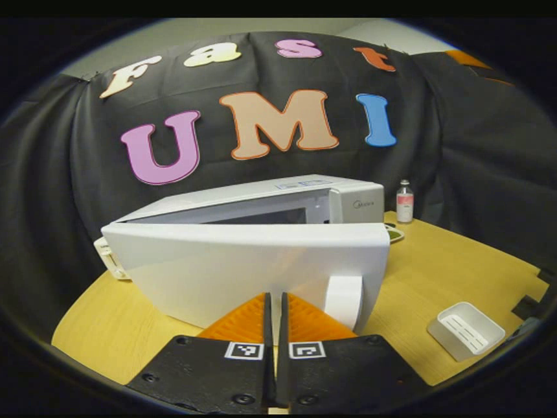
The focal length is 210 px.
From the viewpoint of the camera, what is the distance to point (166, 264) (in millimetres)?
180

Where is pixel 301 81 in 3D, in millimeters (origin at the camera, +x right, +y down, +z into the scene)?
(80, -510, 593)

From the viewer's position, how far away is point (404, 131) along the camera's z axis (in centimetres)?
67.3

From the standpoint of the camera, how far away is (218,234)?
0.482 ft

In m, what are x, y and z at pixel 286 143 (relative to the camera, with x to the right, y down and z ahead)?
(0.027, -0.246, 0.653)

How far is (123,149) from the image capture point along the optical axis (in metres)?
0.551

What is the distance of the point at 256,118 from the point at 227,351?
67.8cm

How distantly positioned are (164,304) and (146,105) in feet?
2.318

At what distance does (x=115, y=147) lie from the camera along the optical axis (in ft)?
1.773

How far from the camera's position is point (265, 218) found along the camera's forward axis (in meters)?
0.261

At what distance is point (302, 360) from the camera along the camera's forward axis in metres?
0.059

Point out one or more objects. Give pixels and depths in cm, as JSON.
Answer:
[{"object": "half-open microwave door", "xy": [251, 267], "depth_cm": 14.7}]

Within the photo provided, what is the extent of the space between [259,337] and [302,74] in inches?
31.50

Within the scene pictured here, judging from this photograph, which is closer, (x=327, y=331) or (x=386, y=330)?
(x=327, y=331)

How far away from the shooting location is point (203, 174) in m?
0.647

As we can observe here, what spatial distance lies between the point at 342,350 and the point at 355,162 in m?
0.745

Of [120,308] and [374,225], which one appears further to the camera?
[120,308]

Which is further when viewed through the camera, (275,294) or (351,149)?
(351,149)
